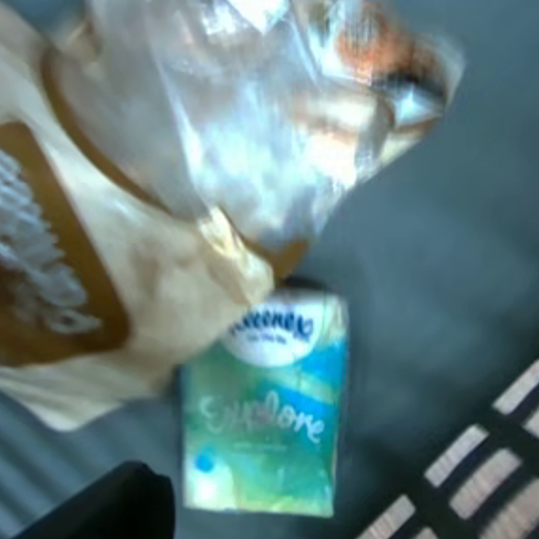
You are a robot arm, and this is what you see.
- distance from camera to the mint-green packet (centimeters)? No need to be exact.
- Approximately 21 cm.
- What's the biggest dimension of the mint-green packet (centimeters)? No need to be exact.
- close to 8 cm
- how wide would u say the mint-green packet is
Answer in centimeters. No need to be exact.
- I'd put it at 5 cm.
